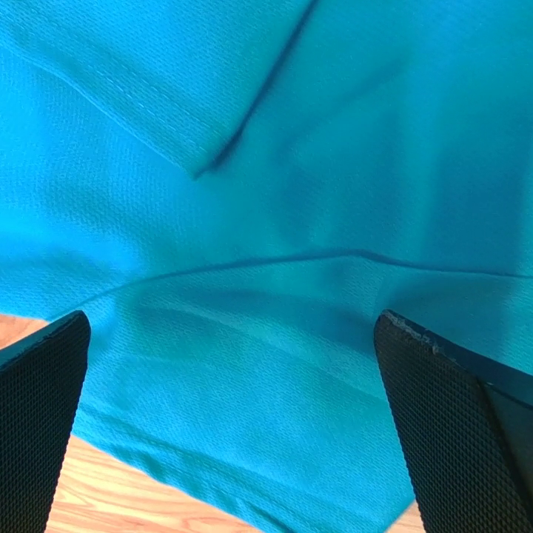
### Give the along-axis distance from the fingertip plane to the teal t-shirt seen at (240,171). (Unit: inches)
1.5 in.

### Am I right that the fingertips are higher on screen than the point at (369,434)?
Yes.

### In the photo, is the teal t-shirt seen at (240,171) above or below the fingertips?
Above.

